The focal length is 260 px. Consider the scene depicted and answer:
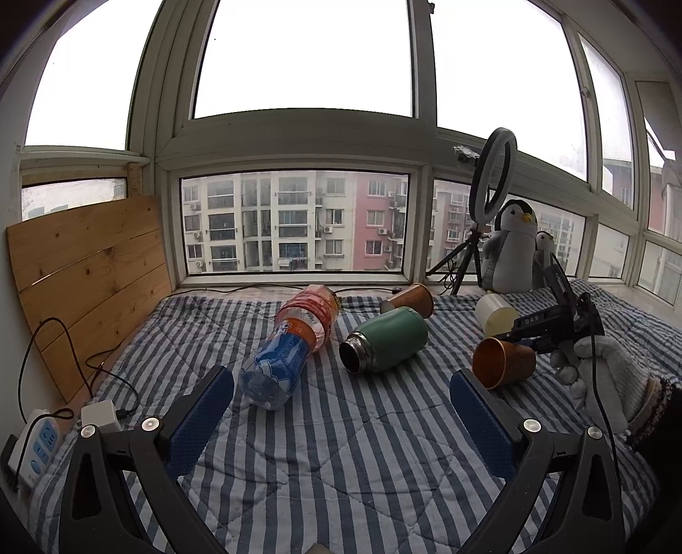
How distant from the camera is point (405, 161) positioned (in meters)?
0.586

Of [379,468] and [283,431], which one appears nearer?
[379,468]

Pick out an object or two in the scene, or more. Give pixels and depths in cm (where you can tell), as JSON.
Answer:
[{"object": "power strip", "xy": [34, 448]}, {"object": "ring light tripod", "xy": [482, 239]}, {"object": "plastic bottle", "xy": [290, 345], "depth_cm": 31.1}]

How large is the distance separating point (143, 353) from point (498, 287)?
849 millimetres

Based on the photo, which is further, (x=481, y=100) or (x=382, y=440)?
(x=481, y=100)

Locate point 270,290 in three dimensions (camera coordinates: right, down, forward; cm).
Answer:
(-18.1, -0.1, 64.8)

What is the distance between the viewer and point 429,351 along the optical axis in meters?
0.397

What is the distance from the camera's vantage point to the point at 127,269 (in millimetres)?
411

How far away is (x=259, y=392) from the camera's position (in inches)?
10.35

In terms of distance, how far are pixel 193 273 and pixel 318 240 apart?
38.6 cm

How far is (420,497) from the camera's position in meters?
0.173

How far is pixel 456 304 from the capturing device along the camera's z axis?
1.844 ft

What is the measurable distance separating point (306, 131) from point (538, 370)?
680 mm

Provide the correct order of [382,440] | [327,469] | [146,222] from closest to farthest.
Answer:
[327,469] → [382,440] → [146,222]

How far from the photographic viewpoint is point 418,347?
0.370m

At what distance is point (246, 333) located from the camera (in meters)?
0.428

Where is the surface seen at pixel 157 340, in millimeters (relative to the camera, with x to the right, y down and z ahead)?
(-327, 87, 373)

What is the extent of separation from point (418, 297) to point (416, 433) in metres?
0.265
